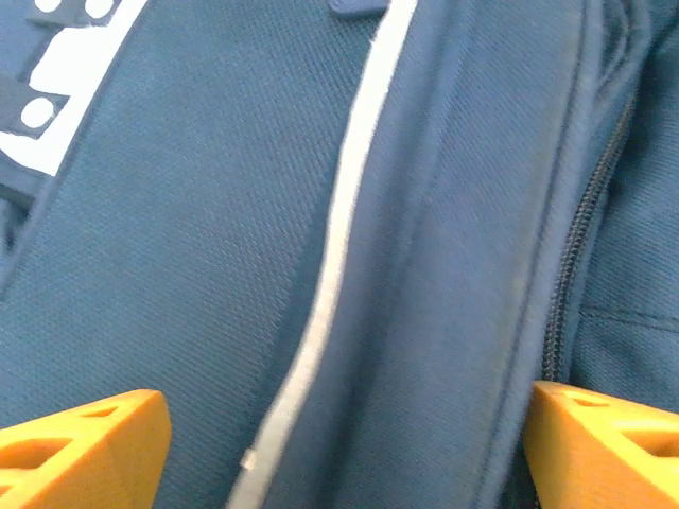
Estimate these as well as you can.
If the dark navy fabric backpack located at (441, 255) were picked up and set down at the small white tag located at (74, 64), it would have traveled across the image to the left.
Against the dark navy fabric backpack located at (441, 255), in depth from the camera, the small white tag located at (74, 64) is farther.
